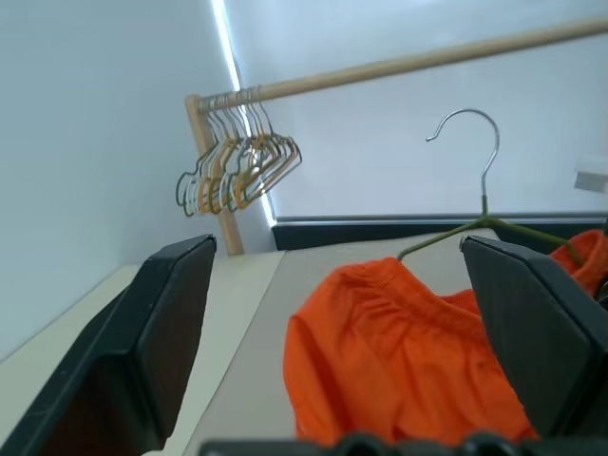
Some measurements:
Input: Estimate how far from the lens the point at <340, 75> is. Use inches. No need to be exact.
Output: 27 in.
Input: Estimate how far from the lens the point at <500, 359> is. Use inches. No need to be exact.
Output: 4 in.
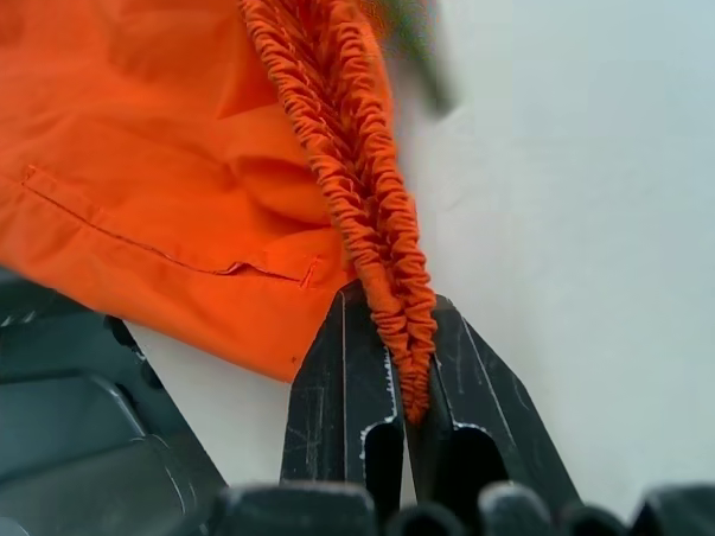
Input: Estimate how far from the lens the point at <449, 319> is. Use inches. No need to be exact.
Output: 3 in.
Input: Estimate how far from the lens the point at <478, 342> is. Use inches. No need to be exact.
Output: 3 in.
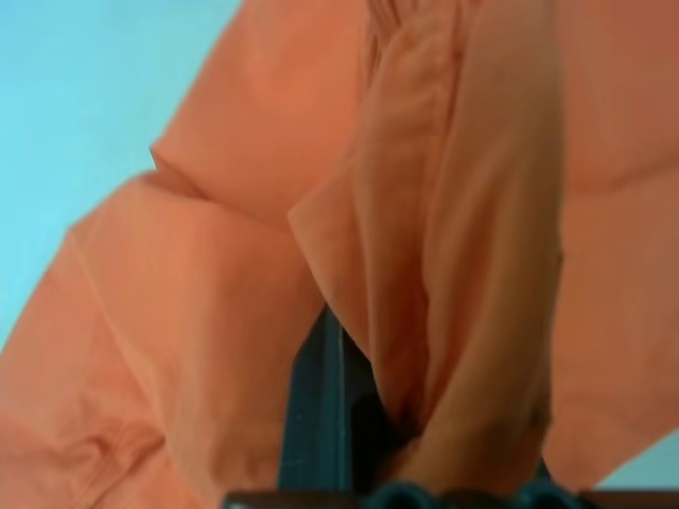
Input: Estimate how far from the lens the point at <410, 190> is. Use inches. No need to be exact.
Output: 3 in.
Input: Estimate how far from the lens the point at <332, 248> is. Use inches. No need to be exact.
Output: 3 in.
